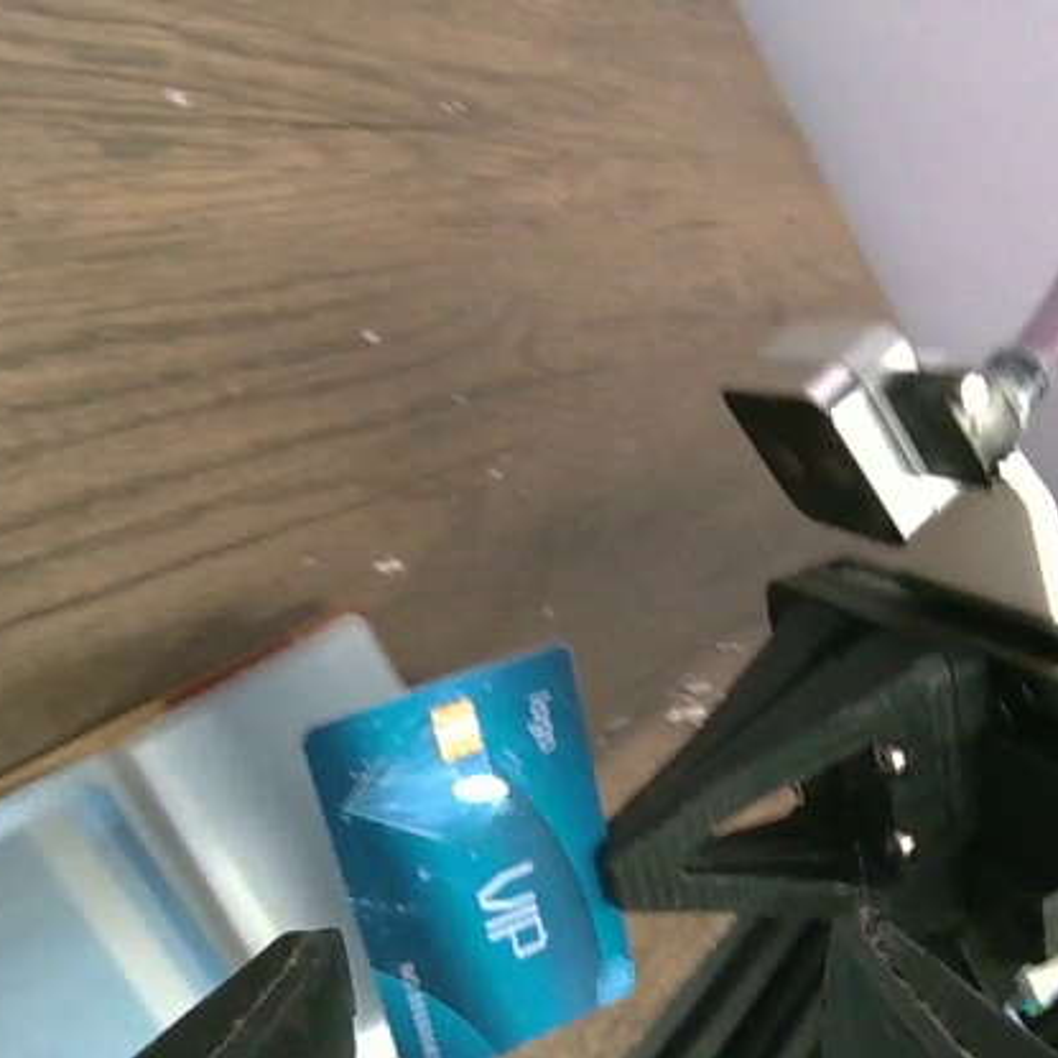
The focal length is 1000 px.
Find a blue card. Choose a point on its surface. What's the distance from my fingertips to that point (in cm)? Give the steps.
Where the fingertips would meet: pixel (590, 984), depth ≈ 9.5 cm
Blue card: pixel (478, 862), depth ≈ 18.6 cm
Forward = object depth − fingertip depth = 18.6 − 9.5 = 9.1 cm
Right of the fingertips ≈ -2.0 cm
Down from the fingertips ≈ 1.0 cm
Total distance = √(forward² + right² + down²) = √(9.1² + (-2.0)² + 1.0²) = 9.4 cm
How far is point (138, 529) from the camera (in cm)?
23.8
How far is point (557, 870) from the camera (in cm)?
19.7
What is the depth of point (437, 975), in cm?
18.6
